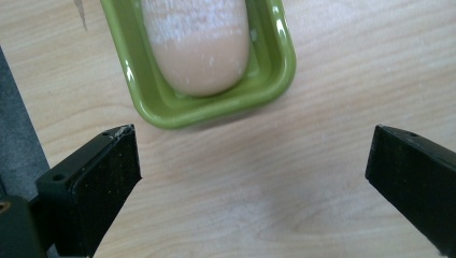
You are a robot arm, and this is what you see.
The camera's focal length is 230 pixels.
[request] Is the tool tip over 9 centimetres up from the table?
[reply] No
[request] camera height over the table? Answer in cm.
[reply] The camera is at 16.2 centimetres.
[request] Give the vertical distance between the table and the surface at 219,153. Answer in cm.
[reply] It's 0.0 centimetres up.
